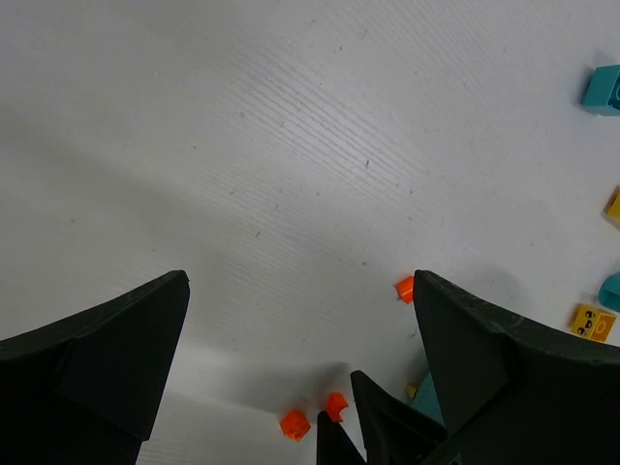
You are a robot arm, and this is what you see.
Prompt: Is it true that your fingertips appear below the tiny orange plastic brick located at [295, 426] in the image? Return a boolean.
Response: false

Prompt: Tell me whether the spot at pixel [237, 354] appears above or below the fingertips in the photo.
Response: below

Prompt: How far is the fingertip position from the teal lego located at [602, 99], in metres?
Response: about 0.307 m

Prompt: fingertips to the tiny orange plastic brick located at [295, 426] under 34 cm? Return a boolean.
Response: true

